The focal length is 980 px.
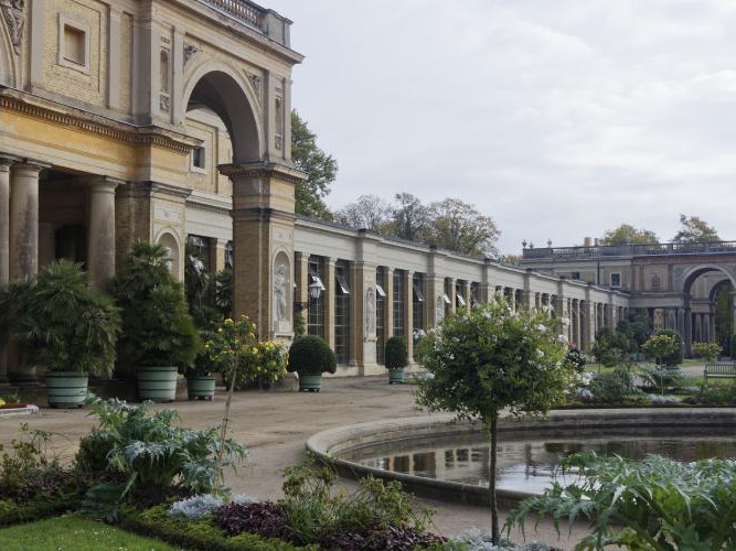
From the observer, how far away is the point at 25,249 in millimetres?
20228

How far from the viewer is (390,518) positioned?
6.98m

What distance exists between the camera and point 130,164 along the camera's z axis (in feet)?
76.1

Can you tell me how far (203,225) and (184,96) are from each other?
35.5 feet

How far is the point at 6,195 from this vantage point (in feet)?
63.7

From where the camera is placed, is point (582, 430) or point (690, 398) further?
point (690, 398)

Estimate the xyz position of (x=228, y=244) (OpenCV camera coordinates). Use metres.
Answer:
(-5.34, -1.21, 37.56)

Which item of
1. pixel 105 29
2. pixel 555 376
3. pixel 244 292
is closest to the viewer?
pixel 555 376

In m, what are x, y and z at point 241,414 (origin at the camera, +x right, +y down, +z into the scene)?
(-2.45, 2.70, 18.90)

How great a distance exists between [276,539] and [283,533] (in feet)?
0.38

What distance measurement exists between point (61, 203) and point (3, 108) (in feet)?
19.9

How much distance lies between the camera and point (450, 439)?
54.9 ft

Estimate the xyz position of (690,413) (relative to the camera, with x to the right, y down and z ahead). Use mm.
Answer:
(6449, 2781, 20276)

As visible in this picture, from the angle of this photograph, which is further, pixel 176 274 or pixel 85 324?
pixel 176 274

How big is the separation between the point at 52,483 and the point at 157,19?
680 inches

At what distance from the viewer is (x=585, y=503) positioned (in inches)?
211

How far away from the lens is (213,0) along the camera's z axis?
87.2 feet

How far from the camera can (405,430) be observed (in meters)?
16.2

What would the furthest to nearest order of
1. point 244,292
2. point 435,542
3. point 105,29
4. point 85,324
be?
point 244,292, point 105,29, point 85,324, point 435,542

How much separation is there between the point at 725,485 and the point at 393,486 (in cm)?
258

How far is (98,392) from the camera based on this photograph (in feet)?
70.4

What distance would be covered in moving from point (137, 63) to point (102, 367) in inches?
312
